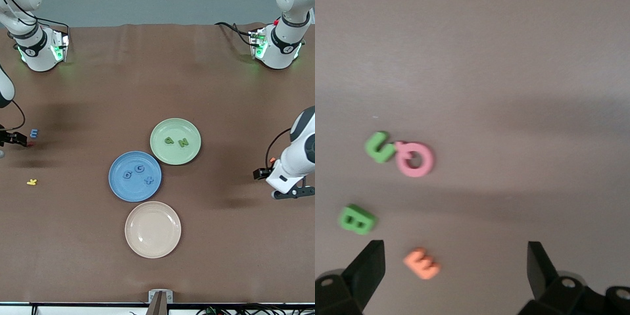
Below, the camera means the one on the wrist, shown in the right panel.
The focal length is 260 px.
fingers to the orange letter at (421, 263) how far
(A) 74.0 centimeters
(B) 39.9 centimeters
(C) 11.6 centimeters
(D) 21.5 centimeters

C

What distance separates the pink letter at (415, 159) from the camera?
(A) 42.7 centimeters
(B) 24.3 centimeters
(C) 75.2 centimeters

B

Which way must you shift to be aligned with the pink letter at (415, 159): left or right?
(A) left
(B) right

A

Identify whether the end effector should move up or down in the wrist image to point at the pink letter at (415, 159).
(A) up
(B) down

A

